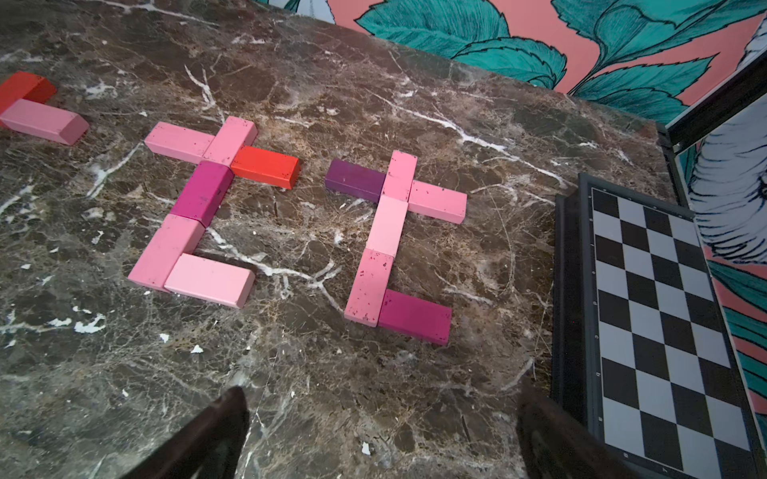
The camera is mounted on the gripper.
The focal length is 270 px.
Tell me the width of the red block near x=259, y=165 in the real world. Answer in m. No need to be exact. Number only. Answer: 0.03
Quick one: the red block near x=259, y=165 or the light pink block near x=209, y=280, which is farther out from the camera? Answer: red block
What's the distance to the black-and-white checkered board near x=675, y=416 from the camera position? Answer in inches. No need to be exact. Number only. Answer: 8
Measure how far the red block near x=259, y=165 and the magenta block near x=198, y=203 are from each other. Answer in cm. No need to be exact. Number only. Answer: 7
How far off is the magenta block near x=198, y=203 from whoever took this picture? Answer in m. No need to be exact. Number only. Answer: 0.25
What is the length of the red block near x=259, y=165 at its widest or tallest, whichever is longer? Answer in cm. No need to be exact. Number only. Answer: 7
